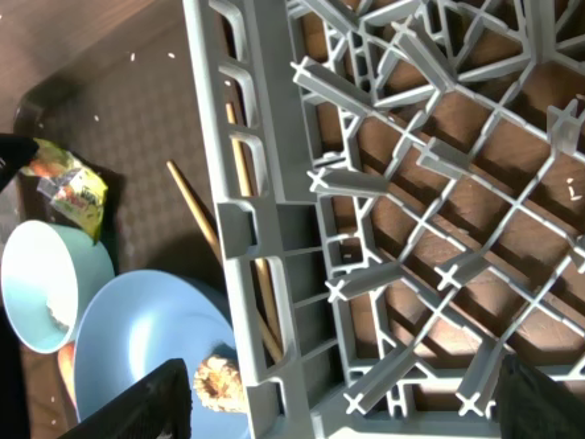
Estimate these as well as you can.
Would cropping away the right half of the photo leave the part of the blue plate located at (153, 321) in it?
yes
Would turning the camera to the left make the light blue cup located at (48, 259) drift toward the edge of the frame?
no
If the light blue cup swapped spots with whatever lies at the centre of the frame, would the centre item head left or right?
left
